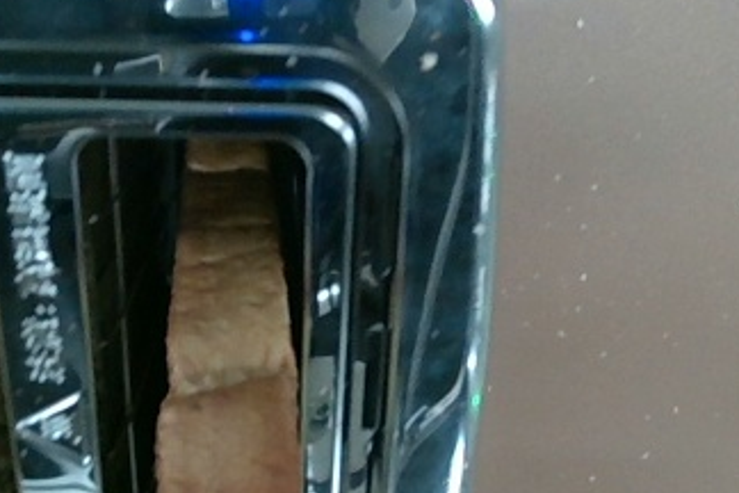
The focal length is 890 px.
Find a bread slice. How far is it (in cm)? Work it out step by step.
Location: (229, 450)
Edges: (159, 475), (303, 470)
Span in the image = √((303 - 159)² + (475 - 470)²) = 144 px
True span ≈ 2.0 cm
Distance from the camera = focal length · true span / span in the image = 890 · 2.0 / 144 = 12.4 cm
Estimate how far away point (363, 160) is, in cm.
13.9
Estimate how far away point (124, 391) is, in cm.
16.4
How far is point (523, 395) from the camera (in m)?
0.368
